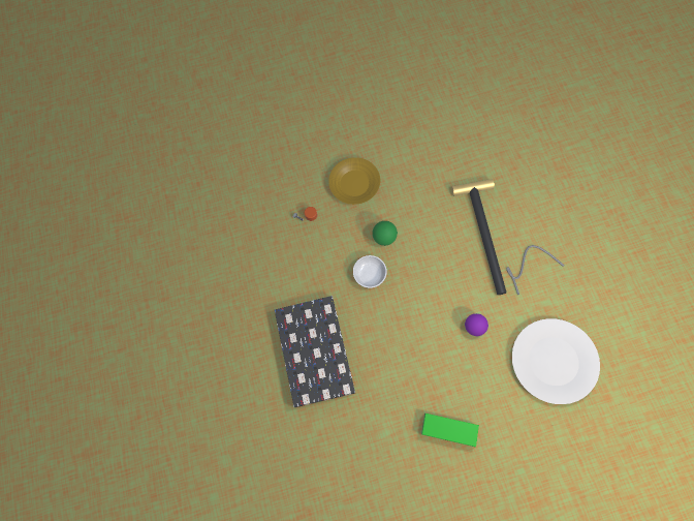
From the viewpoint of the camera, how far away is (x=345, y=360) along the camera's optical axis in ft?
4.509

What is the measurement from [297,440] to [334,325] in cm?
29.7

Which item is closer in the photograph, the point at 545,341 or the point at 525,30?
the point at 545,341

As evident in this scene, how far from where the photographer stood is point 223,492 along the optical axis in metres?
1.317

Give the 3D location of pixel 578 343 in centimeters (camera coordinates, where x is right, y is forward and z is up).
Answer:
(57.1, 137.9, -20.5)

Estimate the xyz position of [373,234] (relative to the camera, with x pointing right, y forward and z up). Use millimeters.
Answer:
(69, 1453, 70)

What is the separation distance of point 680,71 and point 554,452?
1133mm

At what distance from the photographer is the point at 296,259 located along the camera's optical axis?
58.62 inches

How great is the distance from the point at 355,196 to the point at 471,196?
31.4cm

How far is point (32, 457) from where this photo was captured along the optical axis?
1361 millimetres

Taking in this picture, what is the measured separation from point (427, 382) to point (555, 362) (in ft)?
1.043

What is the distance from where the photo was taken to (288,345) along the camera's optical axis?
4.566ft

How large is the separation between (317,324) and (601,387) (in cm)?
70.9

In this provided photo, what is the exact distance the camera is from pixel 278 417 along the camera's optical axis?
1.366 metres

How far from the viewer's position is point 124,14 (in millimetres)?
1774

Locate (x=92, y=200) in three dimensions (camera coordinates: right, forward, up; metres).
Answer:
(-0.744, 1.574, 0.176)

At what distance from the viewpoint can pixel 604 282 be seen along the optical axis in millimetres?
1433

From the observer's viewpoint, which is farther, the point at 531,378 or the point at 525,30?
the point at 525,30

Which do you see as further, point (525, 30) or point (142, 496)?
point (525, 30)

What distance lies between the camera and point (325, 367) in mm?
1371

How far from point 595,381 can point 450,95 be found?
87.4 centimetres
